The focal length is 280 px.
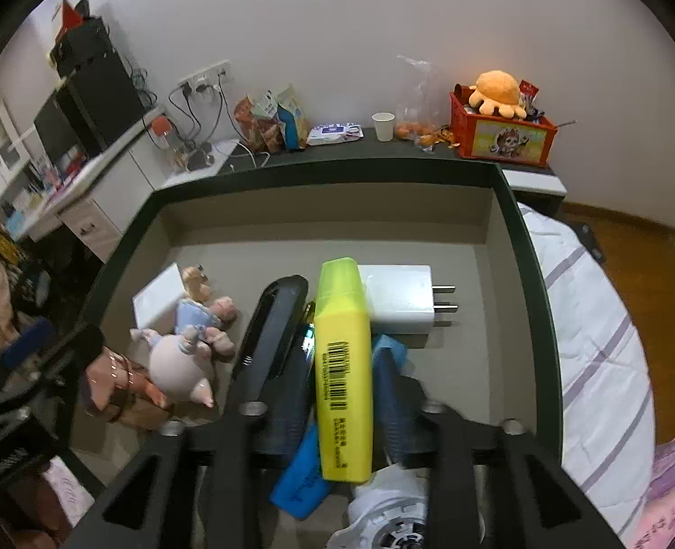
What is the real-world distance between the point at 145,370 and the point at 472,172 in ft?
0.80

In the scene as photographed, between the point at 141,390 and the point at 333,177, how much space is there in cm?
18.3

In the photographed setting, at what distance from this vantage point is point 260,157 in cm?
92.6

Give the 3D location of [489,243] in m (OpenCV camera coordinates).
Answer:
(0.102, -0.022, 0.166)

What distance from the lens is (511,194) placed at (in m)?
0.13

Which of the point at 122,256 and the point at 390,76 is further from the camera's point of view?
the point at 390,76

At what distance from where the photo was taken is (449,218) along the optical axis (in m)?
0.18

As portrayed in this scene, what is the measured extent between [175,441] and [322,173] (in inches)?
6.68

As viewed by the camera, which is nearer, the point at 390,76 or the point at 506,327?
the point at 506,327

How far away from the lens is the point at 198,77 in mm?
771

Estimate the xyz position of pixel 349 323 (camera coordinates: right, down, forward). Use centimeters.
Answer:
(0.5, 2.1, 11.7)

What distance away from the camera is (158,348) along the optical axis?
0.13 meters

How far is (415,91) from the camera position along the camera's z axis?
71.5 cm

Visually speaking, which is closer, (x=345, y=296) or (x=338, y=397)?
(x=338, y=397)

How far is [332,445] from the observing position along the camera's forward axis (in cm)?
9.9

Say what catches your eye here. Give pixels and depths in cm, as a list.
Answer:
- yellow highlighter [343,361]: 11.0 cm
- tray [532,294]: 10.4 cm

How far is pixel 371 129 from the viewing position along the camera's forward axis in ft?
3.02

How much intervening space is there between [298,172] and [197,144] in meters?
1.14
